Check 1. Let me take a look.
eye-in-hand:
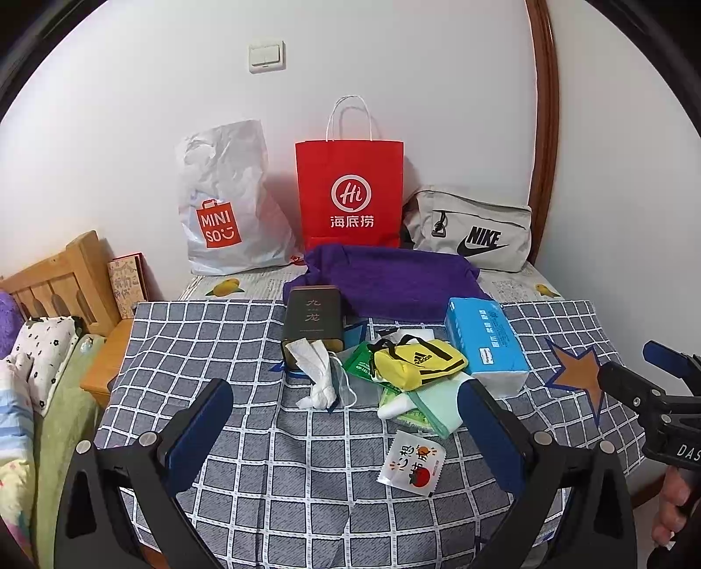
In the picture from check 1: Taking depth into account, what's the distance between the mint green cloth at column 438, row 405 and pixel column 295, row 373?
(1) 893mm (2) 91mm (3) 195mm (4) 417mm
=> 3
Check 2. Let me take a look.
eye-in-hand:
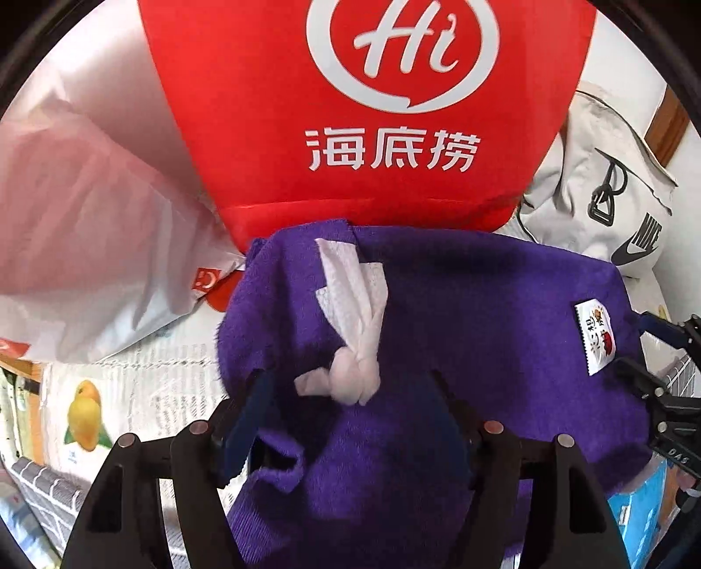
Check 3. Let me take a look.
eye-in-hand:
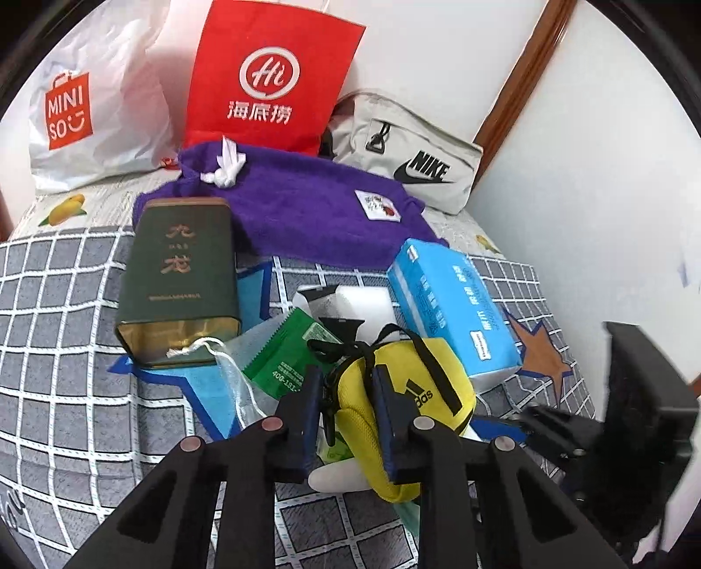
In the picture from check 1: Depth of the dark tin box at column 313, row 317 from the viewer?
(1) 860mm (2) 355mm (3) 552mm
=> 2
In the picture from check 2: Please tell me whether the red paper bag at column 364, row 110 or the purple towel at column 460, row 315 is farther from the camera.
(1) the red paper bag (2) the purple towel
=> 2
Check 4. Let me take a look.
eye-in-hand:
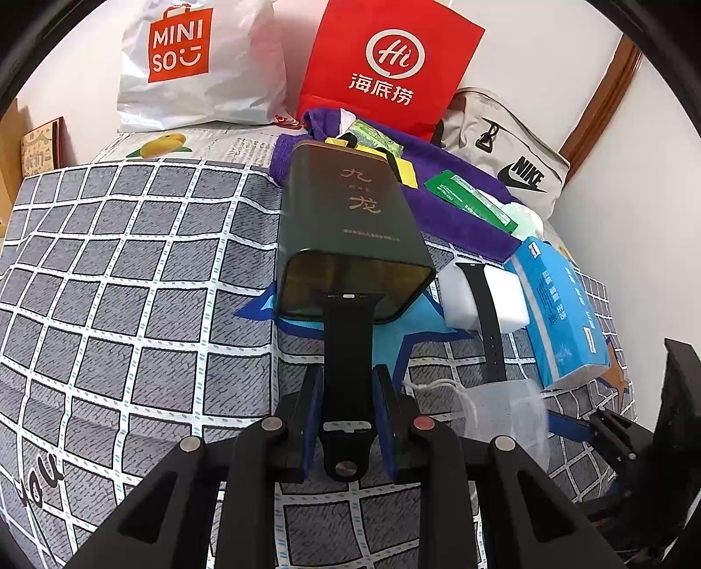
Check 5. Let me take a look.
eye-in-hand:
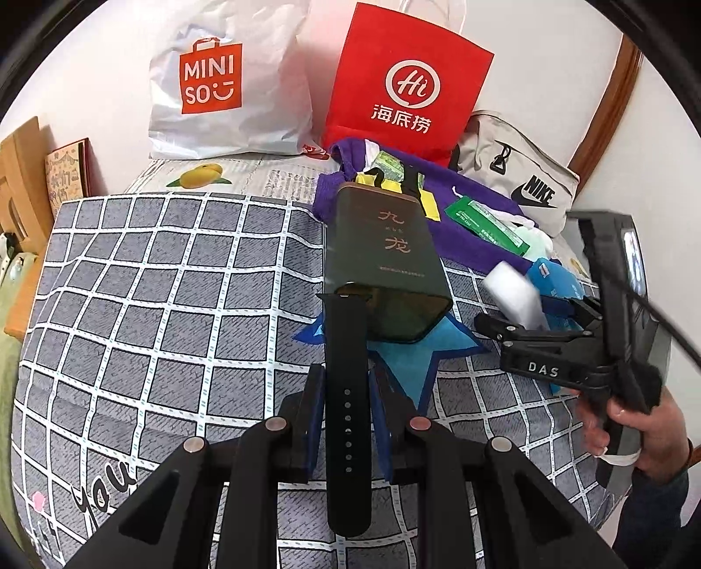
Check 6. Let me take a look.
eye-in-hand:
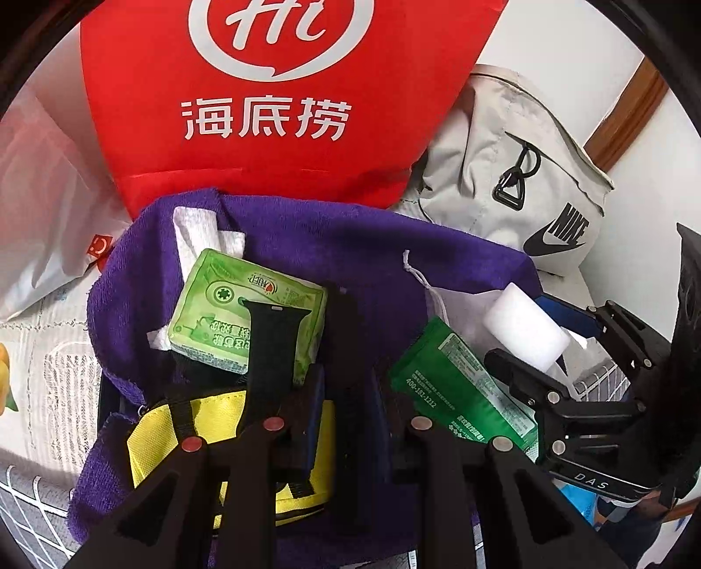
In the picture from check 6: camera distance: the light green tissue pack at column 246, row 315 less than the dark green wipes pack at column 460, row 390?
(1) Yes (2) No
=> 1
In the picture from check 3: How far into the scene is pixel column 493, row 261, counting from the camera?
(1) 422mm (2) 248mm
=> 1
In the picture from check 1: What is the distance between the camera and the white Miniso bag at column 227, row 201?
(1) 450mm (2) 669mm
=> 1
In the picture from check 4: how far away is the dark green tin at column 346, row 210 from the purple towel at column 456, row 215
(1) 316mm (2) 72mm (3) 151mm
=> 3
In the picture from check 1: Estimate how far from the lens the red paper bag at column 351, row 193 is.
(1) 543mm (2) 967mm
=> 1
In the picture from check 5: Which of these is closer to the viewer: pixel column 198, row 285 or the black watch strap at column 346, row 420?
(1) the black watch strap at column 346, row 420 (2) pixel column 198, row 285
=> 1
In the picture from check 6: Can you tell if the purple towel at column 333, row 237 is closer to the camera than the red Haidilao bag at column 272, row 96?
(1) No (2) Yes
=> 1
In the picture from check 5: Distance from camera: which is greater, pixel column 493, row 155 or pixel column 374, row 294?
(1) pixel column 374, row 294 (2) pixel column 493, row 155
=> 2
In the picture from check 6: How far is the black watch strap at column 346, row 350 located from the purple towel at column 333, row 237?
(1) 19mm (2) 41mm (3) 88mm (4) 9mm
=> 3
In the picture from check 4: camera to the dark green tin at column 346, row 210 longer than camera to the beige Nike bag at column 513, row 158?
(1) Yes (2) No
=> 2
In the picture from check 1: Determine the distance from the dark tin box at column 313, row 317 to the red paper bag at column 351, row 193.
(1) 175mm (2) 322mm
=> 2
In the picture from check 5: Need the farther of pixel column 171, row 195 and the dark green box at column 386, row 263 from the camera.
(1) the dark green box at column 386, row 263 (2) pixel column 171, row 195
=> 2
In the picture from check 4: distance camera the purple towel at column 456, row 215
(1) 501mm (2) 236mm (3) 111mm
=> 2
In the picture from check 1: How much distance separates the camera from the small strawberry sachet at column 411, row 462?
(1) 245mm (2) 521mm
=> 1
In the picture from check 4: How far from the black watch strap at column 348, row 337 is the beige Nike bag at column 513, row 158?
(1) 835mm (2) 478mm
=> 2
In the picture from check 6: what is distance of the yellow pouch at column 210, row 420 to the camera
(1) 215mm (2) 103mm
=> 2
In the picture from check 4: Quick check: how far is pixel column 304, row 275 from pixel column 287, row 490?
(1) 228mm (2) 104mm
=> 2
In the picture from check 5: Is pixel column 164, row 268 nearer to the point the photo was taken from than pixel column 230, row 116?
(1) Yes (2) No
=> 1
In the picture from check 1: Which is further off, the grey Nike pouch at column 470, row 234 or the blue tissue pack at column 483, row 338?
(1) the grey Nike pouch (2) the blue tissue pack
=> 1
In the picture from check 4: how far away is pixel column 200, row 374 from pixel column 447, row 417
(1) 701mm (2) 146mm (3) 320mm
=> 2
